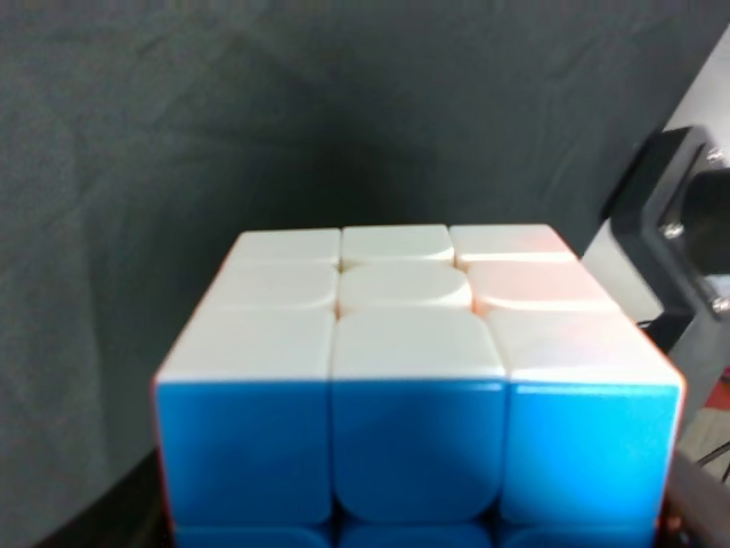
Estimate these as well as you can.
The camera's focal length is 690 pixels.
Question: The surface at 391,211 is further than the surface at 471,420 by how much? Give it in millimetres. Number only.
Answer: 289

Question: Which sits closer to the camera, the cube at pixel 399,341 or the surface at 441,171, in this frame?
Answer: cube at pixel 399,341

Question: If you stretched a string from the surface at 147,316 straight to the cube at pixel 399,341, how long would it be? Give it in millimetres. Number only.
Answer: 235

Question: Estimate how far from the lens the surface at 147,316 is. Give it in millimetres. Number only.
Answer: 297

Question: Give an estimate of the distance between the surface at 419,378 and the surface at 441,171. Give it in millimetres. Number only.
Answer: 317

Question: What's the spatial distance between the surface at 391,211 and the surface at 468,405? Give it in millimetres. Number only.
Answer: 293

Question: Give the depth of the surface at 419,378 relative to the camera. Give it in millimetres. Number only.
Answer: 75

